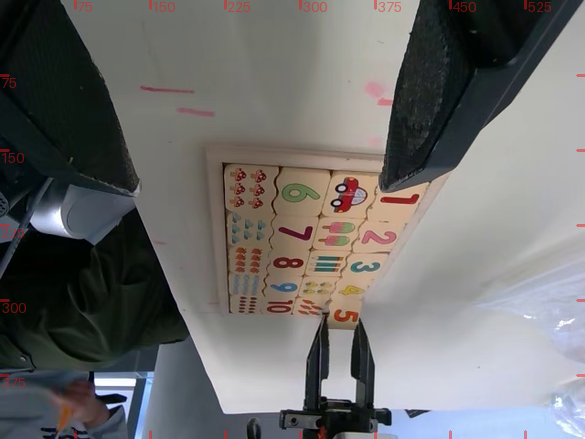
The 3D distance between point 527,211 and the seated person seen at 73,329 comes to 79.9cm.
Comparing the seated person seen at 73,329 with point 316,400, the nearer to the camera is point 316,400.
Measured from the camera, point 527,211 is 22.0cm away.
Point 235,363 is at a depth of 44.8cm.
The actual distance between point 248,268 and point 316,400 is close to 13.3cm.
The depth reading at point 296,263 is 25.6cm.
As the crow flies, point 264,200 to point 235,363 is 31.8cm.
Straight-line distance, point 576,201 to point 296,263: 17.9cm.
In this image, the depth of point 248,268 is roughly 25.9cm.
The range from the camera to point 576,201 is 21.3cm.
